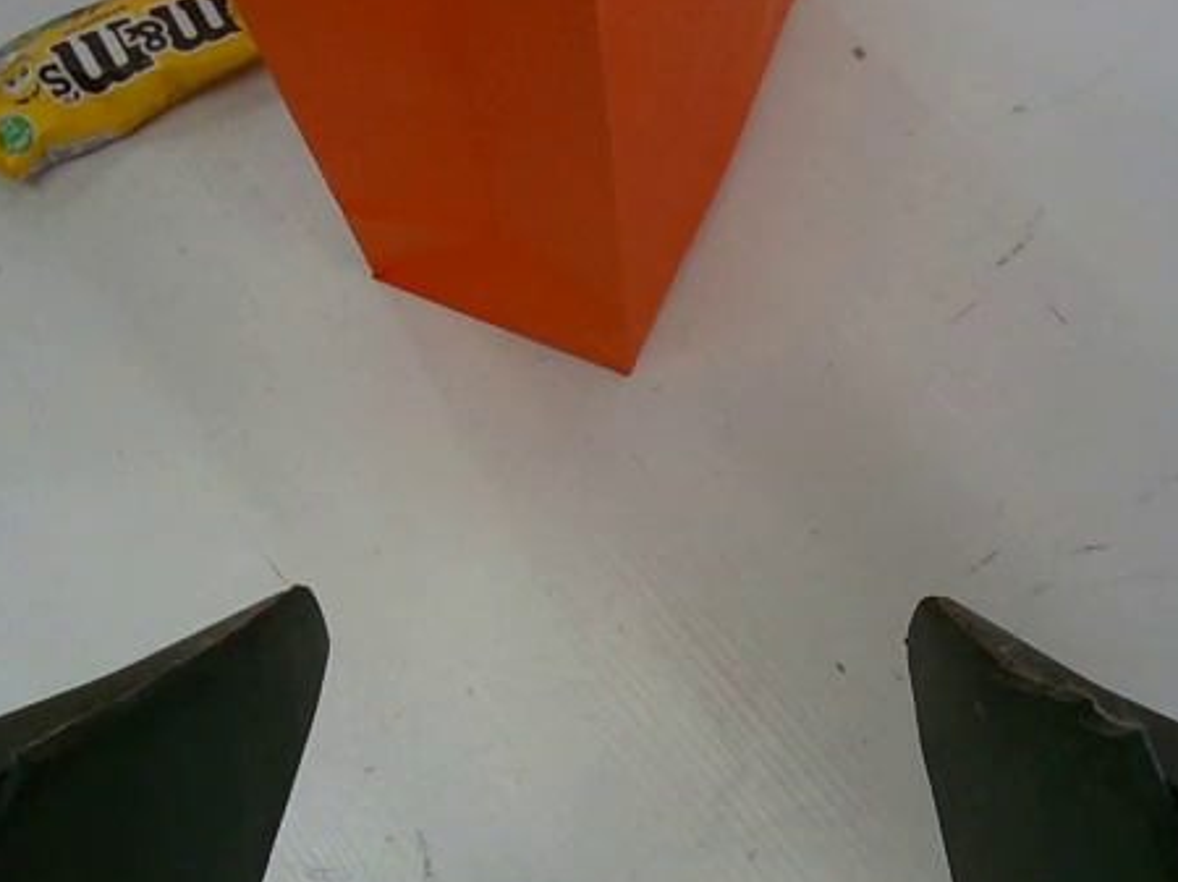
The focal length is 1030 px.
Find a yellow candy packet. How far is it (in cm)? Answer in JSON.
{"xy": [90, 74], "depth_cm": 40.1}
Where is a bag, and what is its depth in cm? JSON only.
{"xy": [514, 53], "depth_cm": 24.6}
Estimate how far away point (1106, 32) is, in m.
0.456
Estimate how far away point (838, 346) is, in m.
0.411
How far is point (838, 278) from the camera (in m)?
0.419
